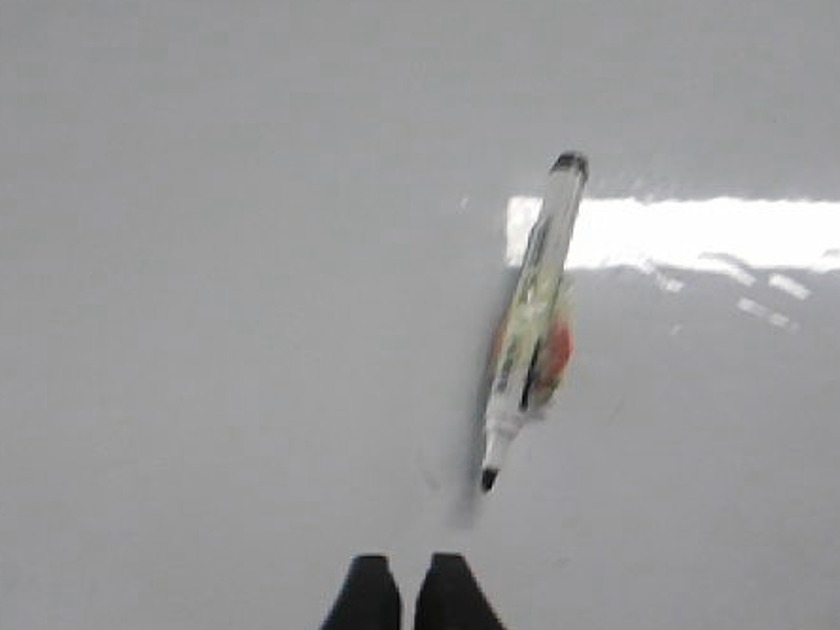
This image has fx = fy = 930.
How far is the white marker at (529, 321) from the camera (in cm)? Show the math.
Physical span ≈ 1.8 cm
Opposite edges: (508, 315), (553, 328)
Apparent span = √((553 - 508)² + (328 - 315)²) = 47 px
Depth = focal length · physical span / apparent span = 930 · 1.8 / 47 = 35.6 cm
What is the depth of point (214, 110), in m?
0.422
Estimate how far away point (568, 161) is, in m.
0.411
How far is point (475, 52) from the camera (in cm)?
44.3
